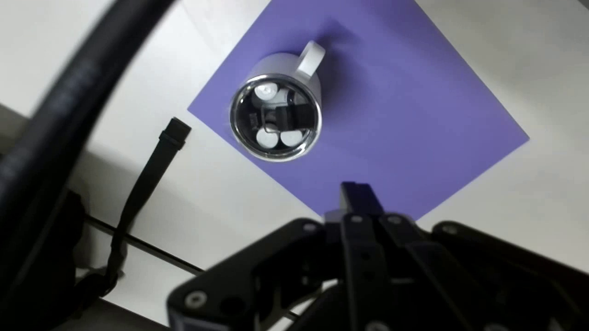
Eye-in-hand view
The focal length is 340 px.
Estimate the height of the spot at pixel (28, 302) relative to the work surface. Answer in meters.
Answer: about 0.113 meters
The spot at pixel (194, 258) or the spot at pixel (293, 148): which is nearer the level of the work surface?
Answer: the spot at pixel (194, 258)
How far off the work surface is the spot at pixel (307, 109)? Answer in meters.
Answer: about 0.092 meters
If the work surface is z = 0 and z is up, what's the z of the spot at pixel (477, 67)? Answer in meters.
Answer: about 0.000 meters
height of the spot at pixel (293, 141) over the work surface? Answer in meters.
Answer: about 0.090 meters
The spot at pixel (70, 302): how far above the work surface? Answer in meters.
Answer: about 0.056 meters
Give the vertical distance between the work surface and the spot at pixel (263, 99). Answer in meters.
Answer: about 0.086 meters
